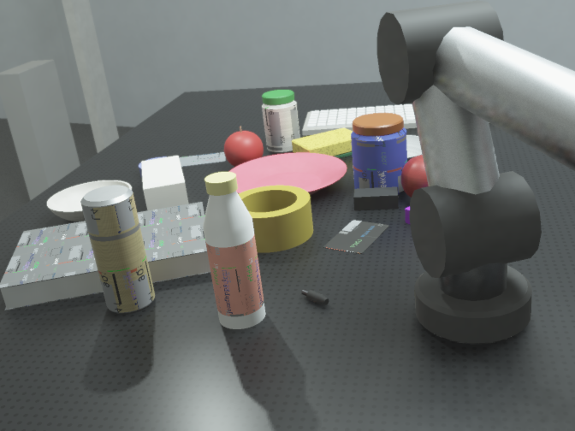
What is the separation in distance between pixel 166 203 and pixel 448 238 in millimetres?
522

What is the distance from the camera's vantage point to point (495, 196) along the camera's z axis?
587 mm

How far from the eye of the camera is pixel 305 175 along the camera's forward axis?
1068 mm

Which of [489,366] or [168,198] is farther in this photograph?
[168,198]

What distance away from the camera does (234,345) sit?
658 mm

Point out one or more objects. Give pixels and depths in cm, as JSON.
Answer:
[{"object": "plug", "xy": [316, 297], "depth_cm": 70.6}, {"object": "box", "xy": [163, 183], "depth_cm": 98.3}, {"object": "card", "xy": [202, 159], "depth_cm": 121.2}, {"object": "sponge", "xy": [325, 144], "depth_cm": 112.5}]

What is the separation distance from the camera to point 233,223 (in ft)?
2.102

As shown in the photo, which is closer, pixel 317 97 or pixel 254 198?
pixel 254 198

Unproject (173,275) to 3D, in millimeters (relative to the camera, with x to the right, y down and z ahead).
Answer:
(-135, 72, 798)

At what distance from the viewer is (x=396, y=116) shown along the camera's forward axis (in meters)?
0.948

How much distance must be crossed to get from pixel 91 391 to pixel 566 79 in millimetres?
484

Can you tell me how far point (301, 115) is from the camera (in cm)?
142.8

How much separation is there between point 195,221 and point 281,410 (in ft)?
1.217

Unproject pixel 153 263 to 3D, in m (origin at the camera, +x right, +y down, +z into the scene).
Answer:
(-0.156, 0.057, 0.788)

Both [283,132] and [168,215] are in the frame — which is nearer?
[168,215]

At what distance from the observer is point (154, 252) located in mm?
805

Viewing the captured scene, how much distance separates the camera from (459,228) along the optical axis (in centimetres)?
57.3

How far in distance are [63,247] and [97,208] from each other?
193mm
